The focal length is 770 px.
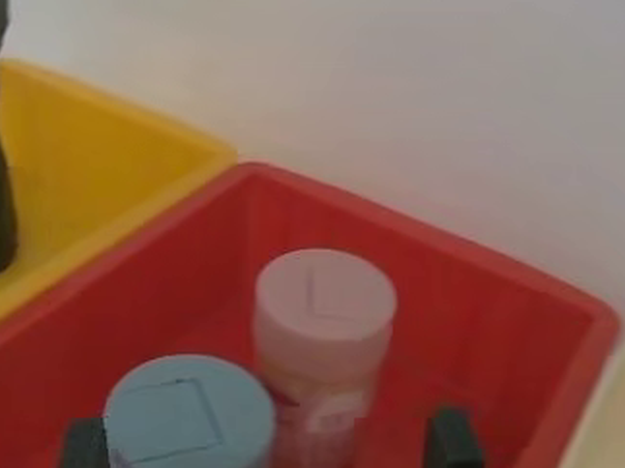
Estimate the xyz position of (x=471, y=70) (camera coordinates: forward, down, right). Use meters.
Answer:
(0.372, -0.077, 0.074)

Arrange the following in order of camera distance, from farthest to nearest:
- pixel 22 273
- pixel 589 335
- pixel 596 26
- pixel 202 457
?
1. pixel 22 273
2. pixel 596 26
3. pixel 589 335
4. pixel 202 457

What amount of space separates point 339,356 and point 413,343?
0.332 ft

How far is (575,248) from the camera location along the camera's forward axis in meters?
0.388

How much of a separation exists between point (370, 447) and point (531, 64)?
18.5cm

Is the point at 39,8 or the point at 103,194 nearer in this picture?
the point at 103,194

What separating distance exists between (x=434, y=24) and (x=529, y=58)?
1.84 inches

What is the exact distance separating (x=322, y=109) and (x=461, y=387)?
6.59 inches

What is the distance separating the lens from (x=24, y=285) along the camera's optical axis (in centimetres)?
27.3

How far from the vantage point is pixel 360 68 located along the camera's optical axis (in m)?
0.399

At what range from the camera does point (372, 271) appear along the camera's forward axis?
283 mm

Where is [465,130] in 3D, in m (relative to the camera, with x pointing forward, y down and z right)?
(0.387, -0.051, 0.074)

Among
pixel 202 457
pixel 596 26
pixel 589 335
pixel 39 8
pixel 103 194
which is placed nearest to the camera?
pixel 202 457

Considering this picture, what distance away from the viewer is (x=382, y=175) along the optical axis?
422 millimetres

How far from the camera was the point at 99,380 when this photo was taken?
0.306 m

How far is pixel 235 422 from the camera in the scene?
0.710 feet

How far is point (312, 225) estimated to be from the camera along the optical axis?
1.157 feet

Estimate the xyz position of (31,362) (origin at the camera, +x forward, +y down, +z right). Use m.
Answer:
(0.266, 0.047, -0.102)

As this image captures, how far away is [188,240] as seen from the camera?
330mm

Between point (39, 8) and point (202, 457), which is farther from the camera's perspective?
point (39, 8)

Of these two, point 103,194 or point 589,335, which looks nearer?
point 589,335

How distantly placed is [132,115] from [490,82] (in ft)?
0.581

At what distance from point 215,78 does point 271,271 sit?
0.671 ft
